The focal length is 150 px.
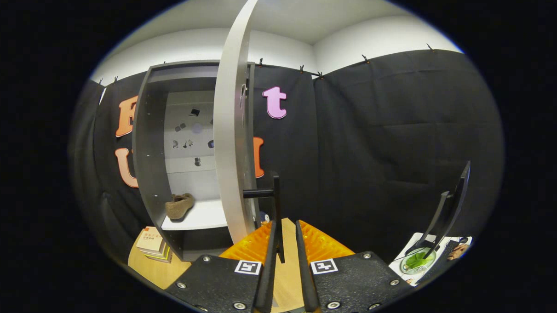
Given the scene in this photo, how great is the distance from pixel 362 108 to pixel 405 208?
746 millimetres

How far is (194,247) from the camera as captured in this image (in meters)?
0.44

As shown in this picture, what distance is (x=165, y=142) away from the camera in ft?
1.79

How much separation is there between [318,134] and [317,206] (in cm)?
63.4

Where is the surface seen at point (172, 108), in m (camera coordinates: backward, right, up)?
(-0.551, -0.503, 0.263)

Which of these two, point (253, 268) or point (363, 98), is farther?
point (363, 98)

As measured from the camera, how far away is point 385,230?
656mm

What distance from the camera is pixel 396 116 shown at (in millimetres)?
619

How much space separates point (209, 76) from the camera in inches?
17.19

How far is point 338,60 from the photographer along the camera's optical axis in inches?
38.09

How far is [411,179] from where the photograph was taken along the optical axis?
56.2 cm

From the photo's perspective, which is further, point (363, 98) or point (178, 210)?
point (363, 98)

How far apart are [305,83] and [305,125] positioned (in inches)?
15.42

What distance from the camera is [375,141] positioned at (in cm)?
75.4

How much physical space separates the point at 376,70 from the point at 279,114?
2.457 feet

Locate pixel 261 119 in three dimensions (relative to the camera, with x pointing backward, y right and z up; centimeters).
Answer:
(-92.3, -10.6, 27.0)

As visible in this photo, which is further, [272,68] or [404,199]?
[272,68]

